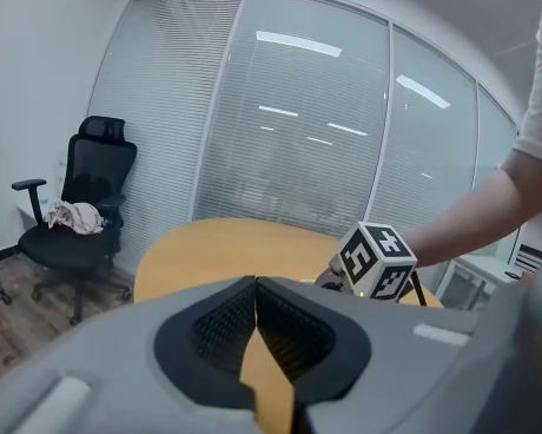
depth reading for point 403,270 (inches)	7.3
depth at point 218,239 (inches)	25.1
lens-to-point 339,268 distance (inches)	9.8
